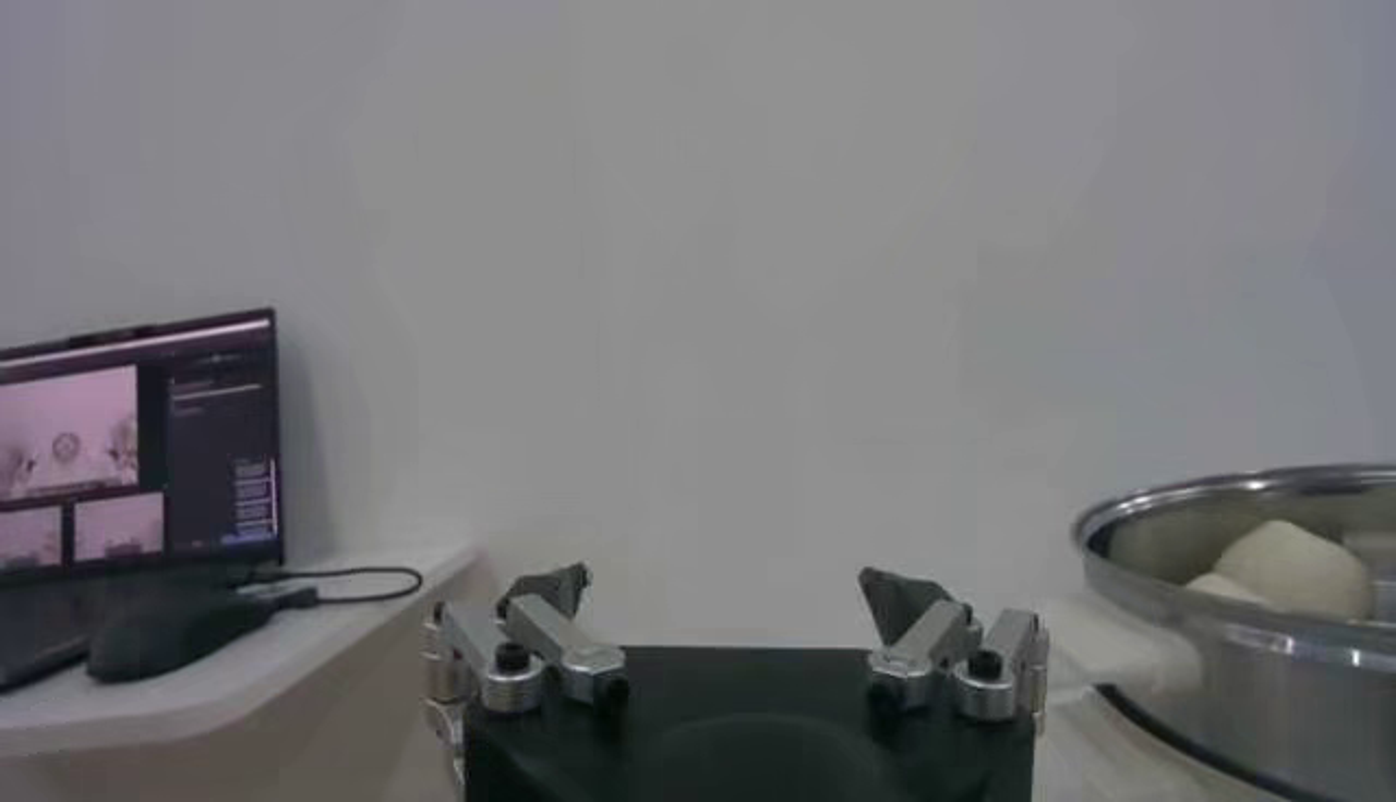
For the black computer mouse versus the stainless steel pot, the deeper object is the black computer mouse.
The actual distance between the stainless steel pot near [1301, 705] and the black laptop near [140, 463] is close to 91.2 centimeters.
